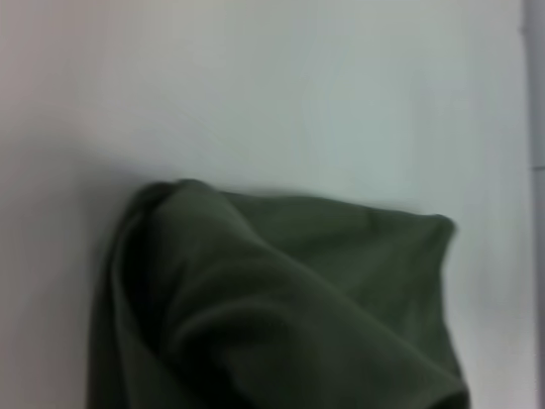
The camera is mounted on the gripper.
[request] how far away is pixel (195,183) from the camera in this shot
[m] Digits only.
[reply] 0.294
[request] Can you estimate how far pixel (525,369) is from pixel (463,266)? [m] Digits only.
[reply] 0.255
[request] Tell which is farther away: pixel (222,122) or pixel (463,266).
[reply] pixel (463,266)
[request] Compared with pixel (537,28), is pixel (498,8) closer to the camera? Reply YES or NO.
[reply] YES
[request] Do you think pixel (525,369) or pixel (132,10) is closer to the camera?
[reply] pixel (132,10)
